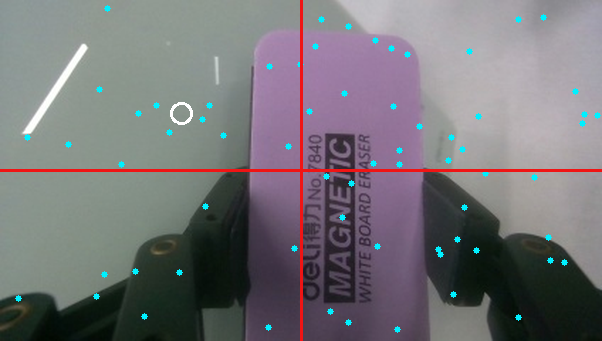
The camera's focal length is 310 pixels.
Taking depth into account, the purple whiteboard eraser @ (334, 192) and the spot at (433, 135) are 0.13 m apart.
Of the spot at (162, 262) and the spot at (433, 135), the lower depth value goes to the spot at (162, 262).
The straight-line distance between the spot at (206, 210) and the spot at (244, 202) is 0.01 m.
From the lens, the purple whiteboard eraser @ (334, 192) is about 0.08 m away.
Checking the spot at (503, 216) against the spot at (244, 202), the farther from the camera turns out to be the spot at (503, 216).
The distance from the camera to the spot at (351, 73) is 0.08 m.
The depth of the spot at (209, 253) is 0.07 m.
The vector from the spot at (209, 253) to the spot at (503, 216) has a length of 0.17 m.
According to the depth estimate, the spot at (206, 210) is 0.07 m from the camera.
